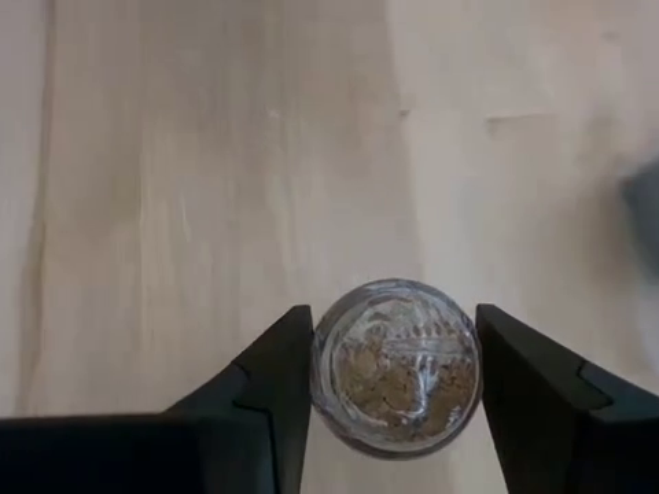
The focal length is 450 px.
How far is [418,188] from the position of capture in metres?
0.235

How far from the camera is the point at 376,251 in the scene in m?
0.227

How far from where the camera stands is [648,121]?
0.808 feet

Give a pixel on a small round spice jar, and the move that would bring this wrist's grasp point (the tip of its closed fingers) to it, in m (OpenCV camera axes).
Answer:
(396, 364), offset (-0.004, 0.004, -0.022)

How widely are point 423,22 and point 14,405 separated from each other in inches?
11.45

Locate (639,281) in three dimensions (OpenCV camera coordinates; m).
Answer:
(0.159, 0.018, 0.218)

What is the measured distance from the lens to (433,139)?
24.2 cm

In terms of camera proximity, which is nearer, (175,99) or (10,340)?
(10,340)

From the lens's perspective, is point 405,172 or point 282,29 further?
point 282,29

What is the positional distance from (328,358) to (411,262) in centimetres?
14.4

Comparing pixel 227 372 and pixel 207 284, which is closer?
pixel 227 372

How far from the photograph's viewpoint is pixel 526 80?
0.252 m

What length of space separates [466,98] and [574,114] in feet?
0.209

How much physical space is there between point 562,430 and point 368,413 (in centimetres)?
3.5

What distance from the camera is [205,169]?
0.237m

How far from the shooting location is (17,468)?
0.123 ft

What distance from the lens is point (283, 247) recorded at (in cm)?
22.7

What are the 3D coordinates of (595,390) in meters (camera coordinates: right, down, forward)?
(0.039, 0.021, 0.063)
